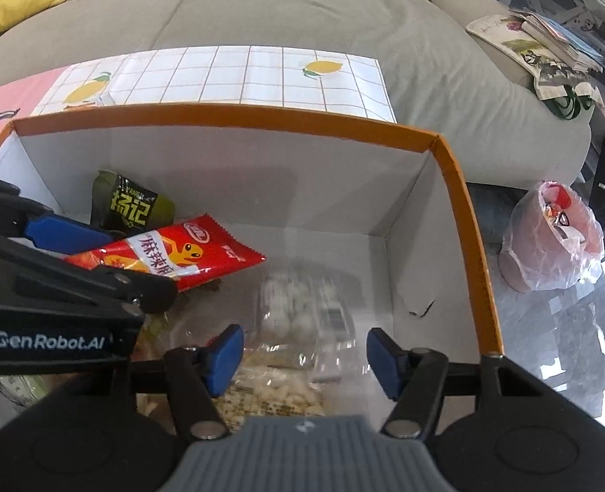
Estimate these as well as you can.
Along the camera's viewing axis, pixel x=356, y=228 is 10.1in out.
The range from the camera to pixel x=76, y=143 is 6.9in.
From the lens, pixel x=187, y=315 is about 8.5in away.
